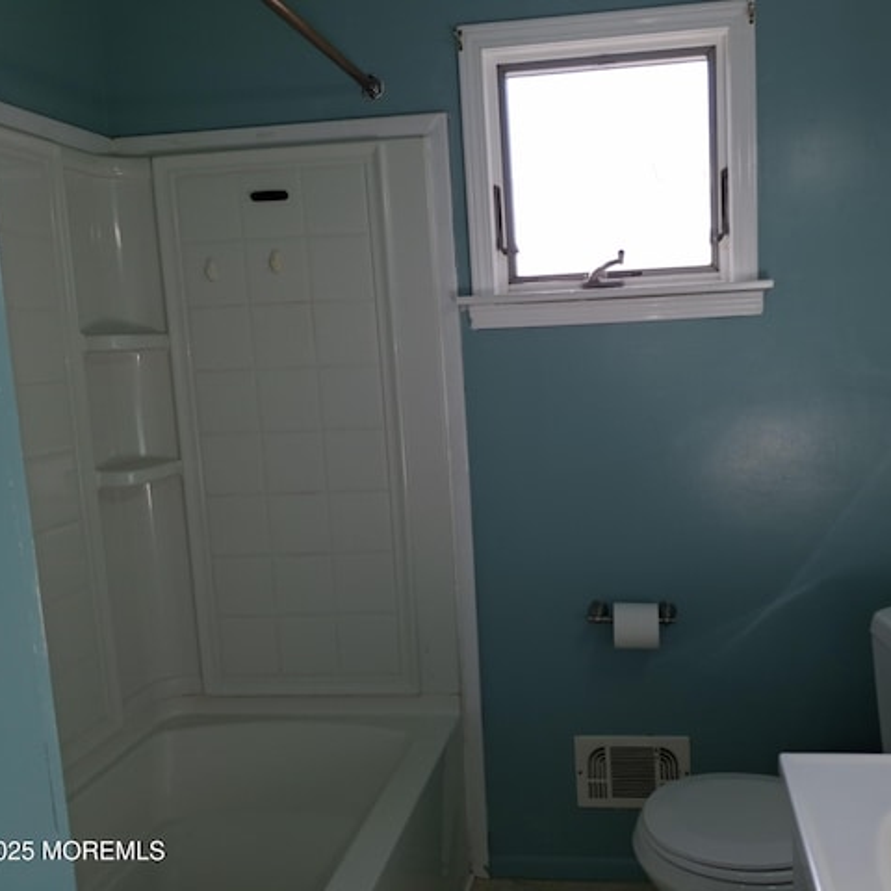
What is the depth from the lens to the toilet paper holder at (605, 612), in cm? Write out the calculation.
Edge pixels: (586, 611), (677, 613)
Physical size parallel to the image plane ≈ 23.8 cm
Size in the image = sqrt((677 - 586)^2 + (613 - 611)^2) = 91 px
Focal length ≈ 840 px
Distance = focal length * physical size / size in the image = 840 * 23.8 / 91 = 219.7 cm
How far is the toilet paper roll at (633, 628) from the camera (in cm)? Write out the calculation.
Edge pixels: (612, 625), (660, 625)
Physical size parallel to the image plane ≈ 12.2 cm
Size in the image = 660 - 612 = 48 px
Distance = focal length * physical size / size in the image = 840 * 12.2 / 48 = 213.5 cm
